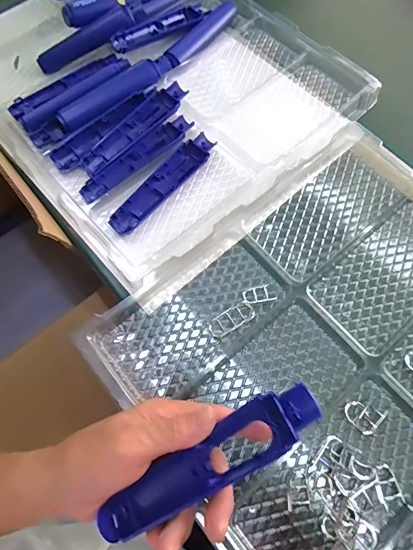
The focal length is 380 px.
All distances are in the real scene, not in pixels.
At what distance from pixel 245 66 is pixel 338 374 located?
1.469 feet

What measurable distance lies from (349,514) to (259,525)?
3.18 inches

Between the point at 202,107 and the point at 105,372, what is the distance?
0.372 metres

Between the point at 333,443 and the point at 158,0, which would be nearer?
the point at 333,443

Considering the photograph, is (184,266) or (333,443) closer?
(333,443)

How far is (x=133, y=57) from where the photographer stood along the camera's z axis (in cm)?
54.0

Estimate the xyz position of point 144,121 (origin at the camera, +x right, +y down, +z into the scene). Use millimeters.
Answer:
(-82, -203, 505)

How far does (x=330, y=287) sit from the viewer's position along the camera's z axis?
428mm

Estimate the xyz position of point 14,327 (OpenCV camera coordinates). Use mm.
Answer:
(-393, 107, 799)

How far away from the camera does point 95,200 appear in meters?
0.465

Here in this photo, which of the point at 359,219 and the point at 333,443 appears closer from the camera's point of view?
the point at 333,443

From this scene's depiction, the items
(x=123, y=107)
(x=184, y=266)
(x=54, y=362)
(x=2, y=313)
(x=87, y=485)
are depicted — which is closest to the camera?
(x=87, y=485)

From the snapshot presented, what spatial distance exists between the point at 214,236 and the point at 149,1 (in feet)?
1.308

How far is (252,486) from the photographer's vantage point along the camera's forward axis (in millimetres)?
357

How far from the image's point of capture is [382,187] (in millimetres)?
475

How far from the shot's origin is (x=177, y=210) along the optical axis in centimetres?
47.3

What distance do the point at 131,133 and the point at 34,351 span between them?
1.099 feet

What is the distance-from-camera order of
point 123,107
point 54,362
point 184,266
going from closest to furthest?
1. point 184,266
2. point 123,107
3. point 54,362

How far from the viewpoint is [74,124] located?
1.629ft

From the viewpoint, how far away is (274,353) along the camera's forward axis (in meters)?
0.402

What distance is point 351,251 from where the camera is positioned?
44.3 cm

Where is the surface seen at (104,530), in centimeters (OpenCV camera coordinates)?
(-7.2, 18.0, 27.6)

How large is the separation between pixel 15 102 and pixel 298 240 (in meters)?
0.414
